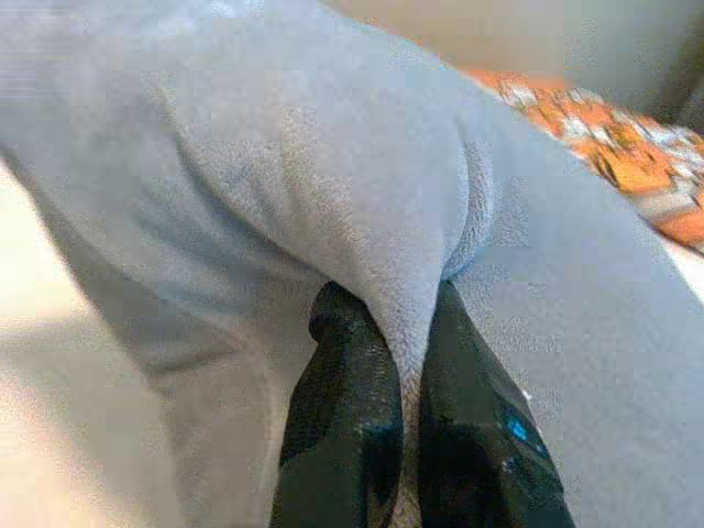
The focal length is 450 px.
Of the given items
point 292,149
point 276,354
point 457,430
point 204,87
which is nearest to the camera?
point 457,430

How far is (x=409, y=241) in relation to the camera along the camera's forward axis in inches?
2.94

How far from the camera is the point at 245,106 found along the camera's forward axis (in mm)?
101

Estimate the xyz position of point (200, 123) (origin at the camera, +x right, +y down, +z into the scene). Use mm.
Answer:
(-38, -35, 109)

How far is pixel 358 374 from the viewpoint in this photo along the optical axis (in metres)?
0.065

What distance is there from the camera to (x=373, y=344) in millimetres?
68

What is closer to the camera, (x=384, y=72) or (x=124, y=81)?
(x=384, y=72)

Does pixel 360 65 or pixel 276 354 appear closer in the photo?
pixel 360 65

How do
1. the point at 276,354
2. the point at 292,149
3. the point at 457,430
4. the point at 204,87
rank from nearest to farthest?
1. the point at 457,430
2. the point at 292,149
3. the point at 204,87
4. the point at 276,354

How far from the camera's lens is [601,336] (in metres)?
0.107

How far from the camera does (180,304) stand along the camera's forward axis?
0.146 meters

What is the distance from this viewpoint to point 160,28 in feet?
0.448

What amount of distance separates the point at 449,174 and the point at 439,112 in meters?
0.019

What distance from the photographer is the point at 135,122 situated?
131 mm

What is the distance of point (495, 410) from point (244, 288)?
0.088 meters

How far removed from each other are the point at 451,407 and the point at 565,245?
80mm

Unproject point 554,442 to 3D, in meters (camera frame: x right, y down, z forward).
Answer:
(0.041, 0.036, 0.091)

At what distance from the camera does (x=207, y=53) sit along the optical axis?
0.402 feet

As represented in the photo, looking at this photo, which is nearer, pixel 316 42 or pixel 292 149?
pixel 292 149

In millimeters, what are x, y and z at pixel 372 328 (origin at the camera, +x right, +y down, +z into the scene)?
(3, 10, 70)
